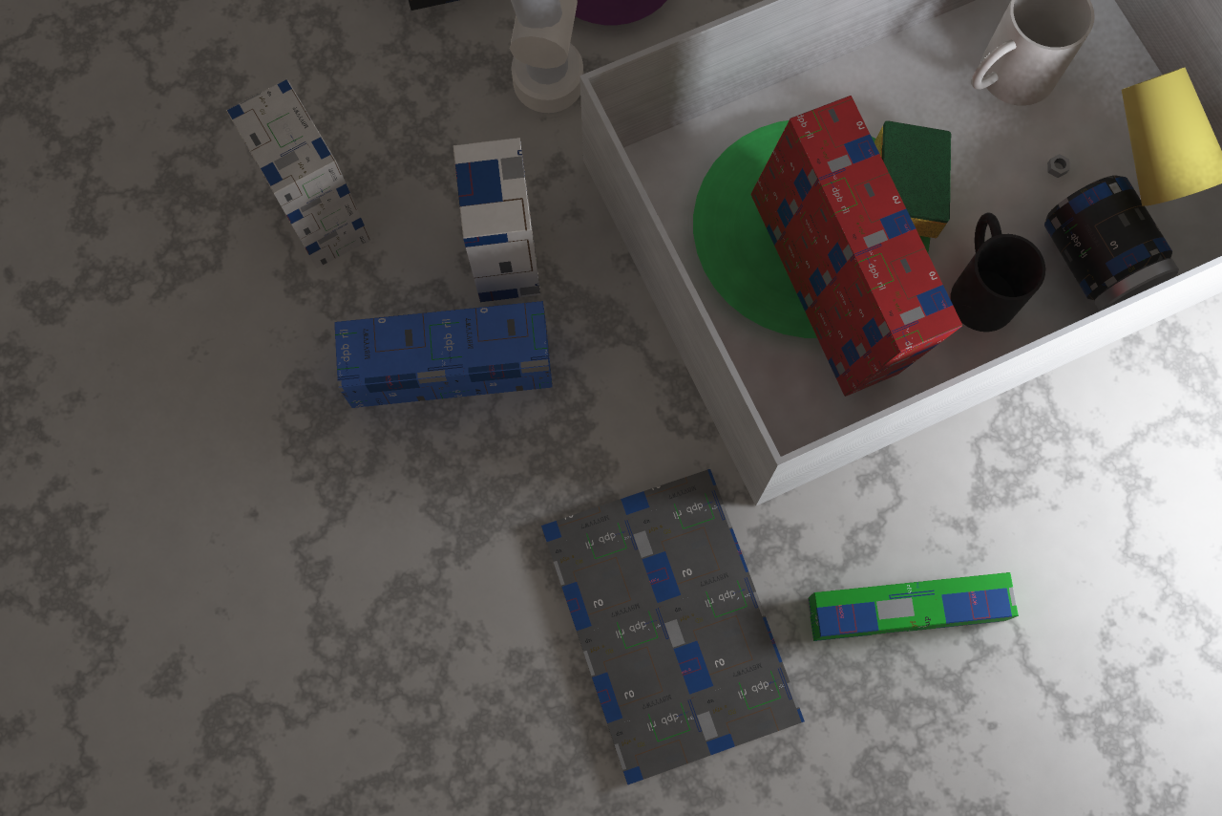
### Tell me the distance from the viewpoint to the cup at pixel (1170, 139). (Unit: metres) Format: JSON
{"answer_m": 1.2}

### Tell me the distance from the viewpoint to the box at pixel (443, 354). (Unit: metres) Format: JSON
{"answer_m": 1.2}

### Tell me the distance from the viewpoint to the surface at (726, 429). (Unit: metres) Format: JSON
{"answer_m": 1.2}

### Tell me the distance from the viewpoint to the surface at (484, 231). (Unit: metres) Format: JSON
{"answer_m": 1.2}

### Tell me the distance from the viewpoint to the surface at (949, 349). (Unit: metres) Format: JSON
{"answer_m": 1.3}

### Tell me the distance from the viewpoint to the jar at pixel (1110, 242). (Unit: metres) Format: JSON
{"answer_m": 1.2}

### Taking depth into account, what's the distance between the box at pixel (443, 354) and the jar at pixel (1110, 242)? (Unit: metres) Format: JSON
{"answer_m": 0.6}

